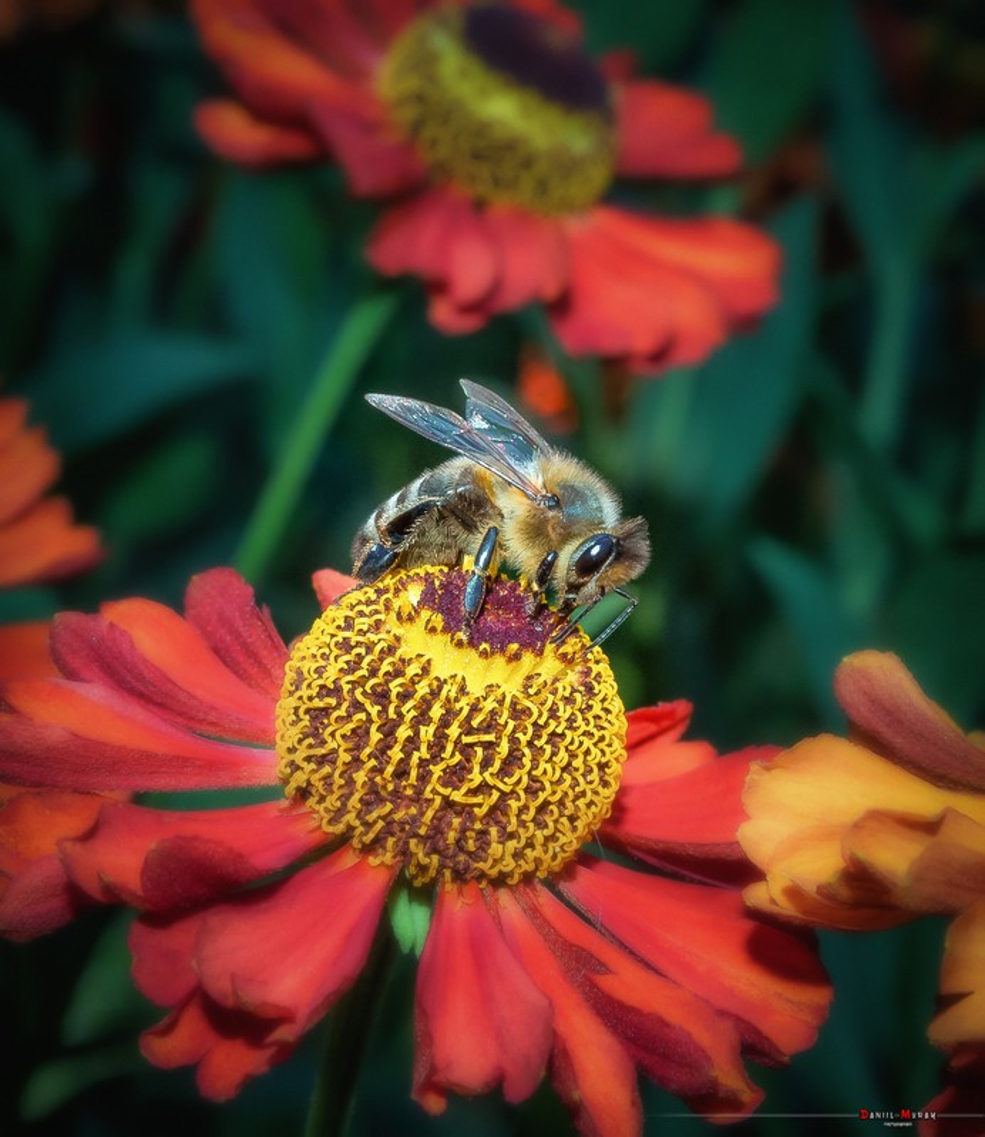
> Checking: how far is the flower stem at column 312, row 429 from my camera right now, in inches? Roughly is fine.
5 inches
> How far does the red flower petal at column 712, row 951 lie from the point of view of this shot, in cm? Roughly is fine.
9 centimetres
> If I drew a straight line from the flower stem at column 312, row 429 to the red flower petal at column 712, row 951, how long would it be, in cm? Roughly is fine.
5 centimetres
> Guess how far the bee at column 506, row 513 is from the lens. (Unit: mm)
101 millimetres
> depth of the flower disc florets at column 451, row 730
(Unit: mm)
87 millimetres
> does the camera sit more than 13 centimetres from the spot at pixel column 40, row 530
no
